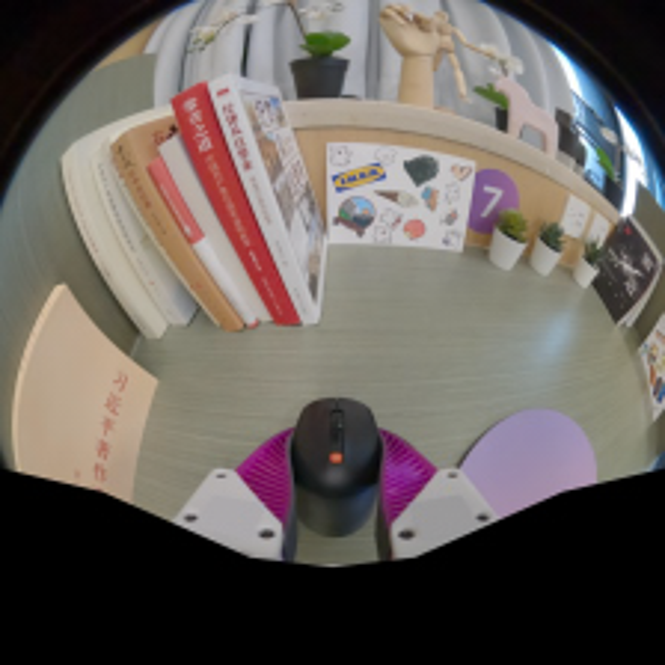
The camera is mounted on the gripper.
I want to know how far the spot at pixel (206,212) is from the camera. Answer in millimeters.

About 168 mm

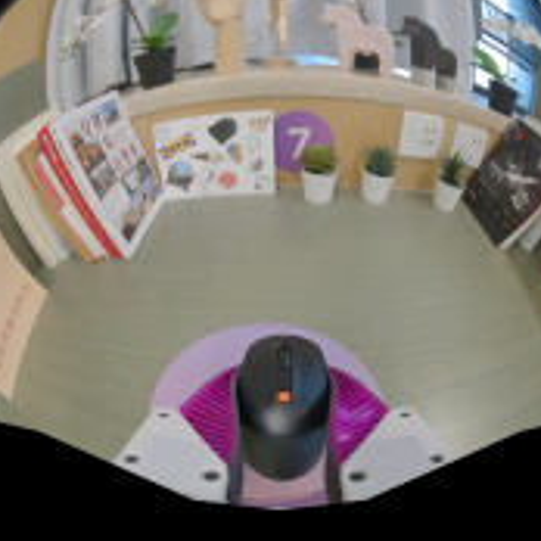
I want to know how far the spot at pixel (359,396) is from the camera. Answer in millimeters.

About 111 mm

